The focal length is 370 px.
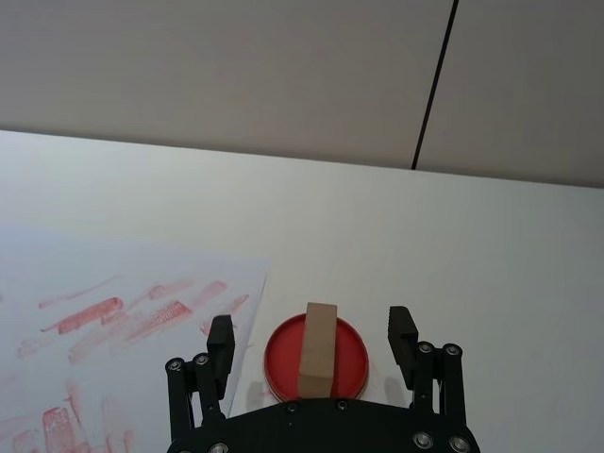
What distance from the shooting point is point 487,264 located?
0.330m

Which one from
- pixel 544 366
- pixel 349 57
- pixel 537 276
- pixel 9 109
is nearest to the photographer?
pixel 544 366

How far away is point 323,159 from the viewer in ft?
1.491

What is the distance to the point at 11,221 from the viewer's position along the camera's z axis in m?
0.362

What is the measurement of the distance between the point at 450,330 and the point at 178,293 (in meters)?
0.216

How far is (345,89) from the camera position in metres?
0.400

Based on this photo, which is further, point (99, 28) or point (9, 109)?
point (9, 109)

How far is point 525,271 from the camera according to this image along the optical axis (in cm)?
32.5

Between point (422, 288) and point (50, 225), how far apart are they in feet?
1.164

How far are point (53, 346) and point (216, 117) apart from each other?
29.0 cm

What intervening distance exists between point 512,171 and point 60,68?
54.3 centimetres

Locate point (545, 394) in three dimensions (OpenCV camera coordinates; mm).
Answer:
(162, 113, 247)

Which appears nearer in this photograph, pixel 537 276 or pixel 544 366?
pixel 544 366

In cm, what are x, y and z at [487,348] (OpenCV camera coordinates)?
(13.5, 9.0, 27.1)

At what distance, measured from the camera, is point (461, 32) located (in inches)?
13.82

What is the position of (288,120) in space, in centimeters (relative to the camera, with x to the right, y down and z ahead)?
(-1.8, -12.3, 43.0)

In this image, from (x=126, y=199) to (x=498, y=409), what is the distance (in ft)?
1.219

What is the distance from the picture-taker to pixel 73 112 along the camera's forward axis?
46.6 centimetres

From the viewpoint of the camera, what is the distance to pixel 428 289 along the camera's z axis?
0.309 meters

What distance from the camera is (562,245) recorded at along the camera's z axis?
34.9cm

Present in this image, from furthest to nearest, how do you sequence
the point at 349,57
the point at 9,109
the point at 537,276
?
the point at 9,109, the point at 349,57, the point at 537,276

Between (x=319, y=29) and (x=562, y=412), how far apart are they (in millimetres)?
376

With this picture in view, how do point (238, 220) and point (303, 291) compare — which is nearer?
point (303, 291)
